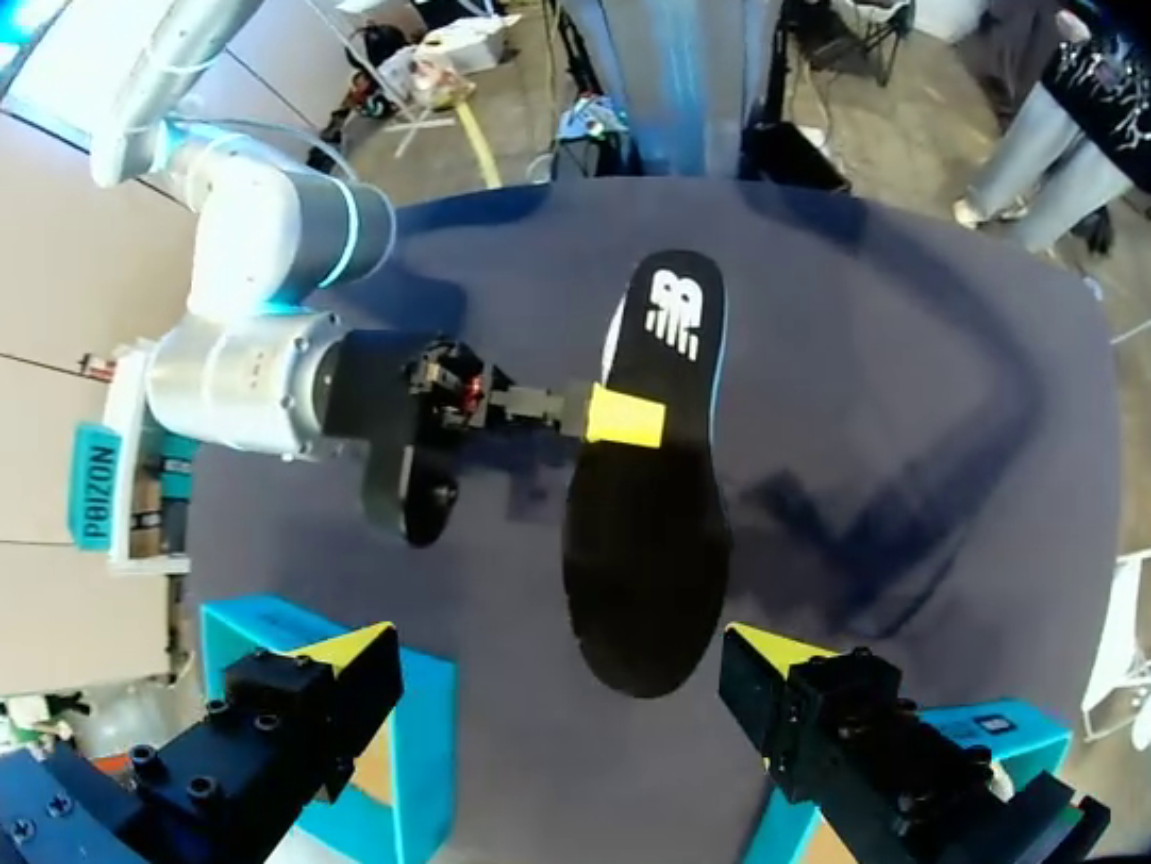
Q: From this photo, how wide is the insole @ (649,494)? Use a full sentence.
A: From the image, the width of the insole @ (649,494) is estimated at 7.2 centimeters.
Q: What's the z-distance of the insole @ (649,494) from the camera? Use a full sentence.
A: The insole @ (649,494) lies at roughly 22.2 centimeters from the camera.
